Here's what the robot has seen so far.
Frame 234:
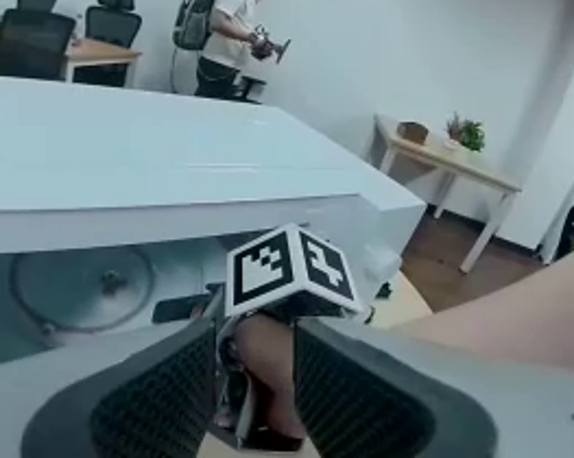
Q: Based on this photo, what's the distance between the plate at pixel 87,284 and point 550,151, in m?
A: 3.50 meters
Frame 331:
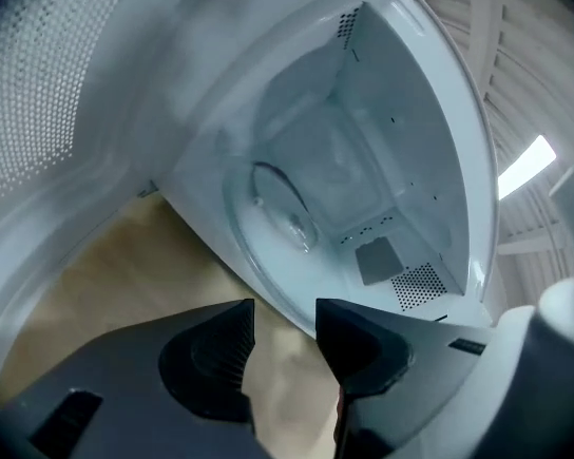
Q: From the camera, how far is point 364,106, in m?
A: 0.19 meters
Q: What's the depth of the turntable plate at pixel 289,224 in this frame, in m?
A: 0.25 meters
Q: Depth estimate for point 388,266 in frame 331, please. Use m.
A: 0.24 meters
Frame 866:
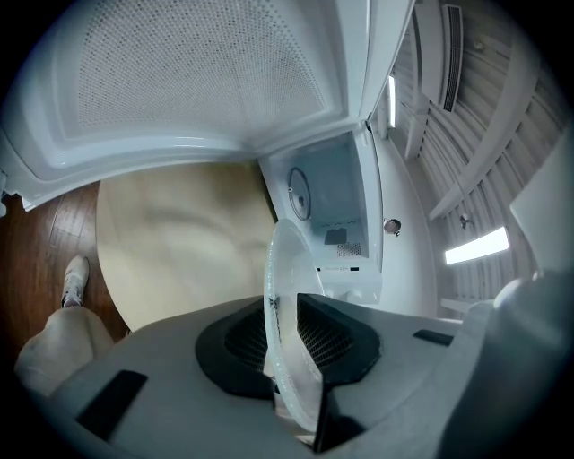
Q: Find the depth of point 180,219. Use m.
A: 0.15 meters
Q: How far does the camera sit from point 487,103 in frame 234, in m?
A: 2.60 meters
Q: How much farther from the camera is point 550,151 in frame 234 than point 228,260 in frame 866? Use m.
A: 2.32 meters
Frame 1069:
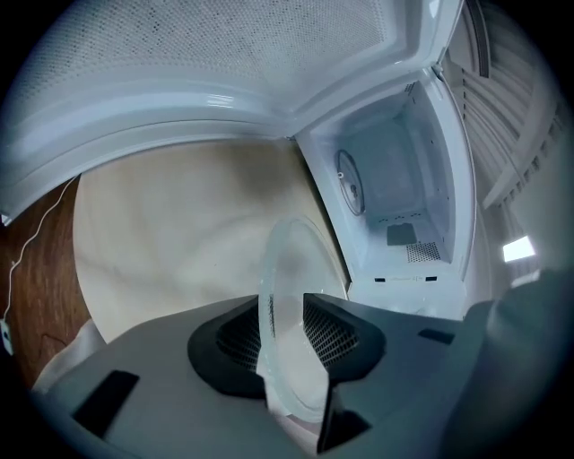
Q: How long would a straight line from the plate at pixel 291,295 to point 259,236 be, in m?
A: 0.09 meters
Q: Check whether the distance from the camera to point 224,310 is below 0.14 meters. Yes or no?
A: yes
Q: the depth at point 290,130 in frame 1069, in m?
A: 0.17 meters
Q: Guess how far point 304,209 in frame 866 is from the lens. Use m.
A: 0.46 meters
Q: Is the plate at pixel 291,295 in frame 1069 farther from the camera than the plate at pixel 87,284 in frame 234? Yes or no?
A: no
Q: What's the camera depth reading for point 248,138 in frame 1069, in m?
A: 0.15 meters
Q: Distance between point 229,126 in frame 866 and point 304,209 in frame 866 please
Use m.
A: 0.36 meters
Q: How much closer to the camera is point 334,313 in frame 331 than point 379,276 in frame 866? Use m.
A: 0.21 meters
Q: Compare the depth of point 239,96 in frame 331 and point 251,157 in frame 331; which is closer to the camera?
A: point 239,96 in frame 331
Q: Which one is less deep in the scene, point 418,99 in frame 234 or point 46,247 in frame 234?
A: point 46,247 in frame 234
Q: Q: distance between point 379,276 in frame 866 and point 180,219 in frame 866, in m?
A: 0.41 meters
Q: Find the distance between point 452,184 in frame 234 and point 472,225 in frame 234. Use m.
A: 0.54 meters
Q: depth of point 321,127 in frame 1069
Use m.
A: 0.19 meters
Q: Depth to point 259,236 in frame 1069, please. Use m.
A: 0.16 meters
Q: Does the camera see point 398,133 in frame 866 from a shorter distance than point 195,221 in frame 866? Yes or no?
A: no
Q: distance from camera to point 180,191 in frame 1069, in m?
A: 0.10 meters
